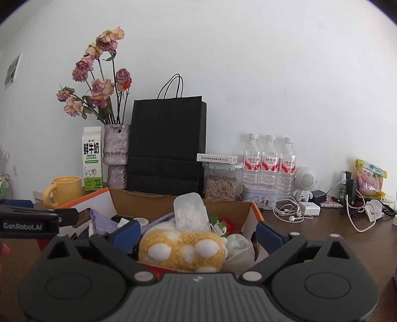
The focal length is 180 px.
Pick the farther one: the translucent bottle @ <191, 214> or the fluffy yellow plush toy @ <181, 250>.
The translucent bottle is the more distant one.
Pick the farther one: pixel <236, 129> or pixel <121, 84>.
Pixel <236, 129> is the more distant one.
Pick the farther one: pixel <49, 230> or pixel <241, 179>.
Pixel <241, 179> is the more distant one.
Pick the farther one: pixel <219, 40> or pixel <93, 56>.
Pixel <219, 40> is the more distant one.
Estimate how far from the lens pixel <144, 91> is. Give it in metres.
0.665 m.
